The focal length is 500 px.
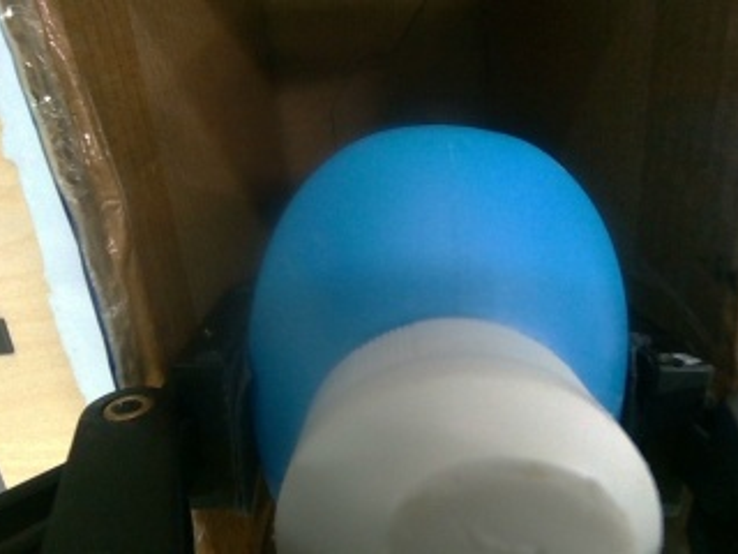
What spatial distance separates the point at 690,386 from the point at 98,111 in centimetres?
9.6

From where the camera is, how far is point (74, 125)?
67 millimetres

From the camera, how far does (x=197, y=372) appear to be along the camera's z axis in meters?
0.073

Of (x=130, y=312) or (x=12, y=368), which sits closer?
(x=130, y=312)

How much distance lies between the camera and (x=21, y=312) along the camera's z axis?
0.271 m

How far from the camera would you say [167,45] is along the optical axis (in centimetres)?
10.1

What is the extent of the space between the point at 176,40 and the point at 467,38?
0.145 m

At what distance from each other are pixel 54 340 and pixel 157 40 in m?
0.238

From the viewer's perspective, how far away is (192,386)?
73 mm

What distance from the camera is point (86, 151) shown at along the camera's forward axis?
6.9 cm

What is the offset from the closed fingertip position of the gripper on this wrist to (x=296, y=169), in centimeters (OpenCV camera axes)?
(-4.1, -5.7, 11.6)

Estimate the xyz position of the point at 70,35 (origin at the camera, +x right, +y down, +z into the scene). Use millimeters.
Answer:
(-40, -33, 67)

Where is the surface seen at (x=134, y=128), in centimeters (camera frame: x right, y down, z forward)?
(-3.9, -2.5, 8.2)

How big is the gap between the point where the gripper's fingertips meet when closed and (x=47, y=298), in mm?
238

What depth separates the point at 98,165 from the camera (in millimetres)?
71

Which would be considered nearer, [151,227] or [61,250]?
[151,227]

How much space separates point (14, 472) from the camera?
0.998 ft

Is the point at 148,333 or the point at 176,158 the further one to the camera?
the point at 176,158

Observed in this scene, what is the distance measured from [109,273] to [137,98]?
3.5cm

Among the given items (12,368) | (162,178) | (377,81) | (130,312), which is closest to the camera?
(130,312)

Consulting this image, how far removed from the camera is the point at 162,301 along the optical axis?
69 millimetres

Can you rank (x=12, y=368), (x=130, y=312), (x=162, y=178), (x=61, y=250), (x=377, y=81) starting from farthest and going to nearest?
(x=12, y=368) → (x=61, y=250) → (x=377, y=81) → (x=162, y=178) → (x=130, y=312)

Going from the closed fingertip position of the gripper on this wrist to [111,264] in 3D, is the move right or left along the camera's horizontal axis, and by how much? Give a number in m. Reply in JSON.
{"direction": "left", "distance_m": 0.044}

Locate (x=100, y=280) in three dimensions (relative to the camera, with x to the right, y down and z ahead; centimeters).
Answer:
(-3.7, 0.0, 6.9)

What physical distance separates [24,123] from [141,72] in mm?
193

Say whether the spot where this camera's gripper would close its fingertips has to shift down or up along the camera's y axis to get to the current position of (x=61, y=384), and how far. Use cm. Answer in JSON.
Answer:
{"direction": "down", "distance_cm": 5.4}
